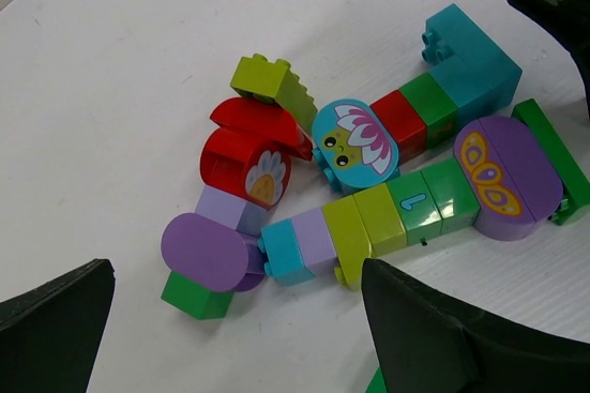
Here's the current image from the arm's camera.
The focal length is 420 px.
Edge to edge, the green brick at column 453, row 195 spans 0.8 in.
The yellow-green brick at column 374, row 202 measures 0.7 in across.
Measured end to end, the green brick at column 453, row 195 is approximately 1.5 in.
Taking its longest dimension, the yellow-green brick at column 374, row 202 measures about 1.5 in.
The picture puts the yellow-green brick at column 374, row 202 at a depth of 9.1 in.
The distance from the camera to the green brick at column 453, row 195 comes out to 8.6 in.
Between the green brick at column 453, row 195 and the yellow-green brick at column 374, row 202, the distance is 1.6 in.
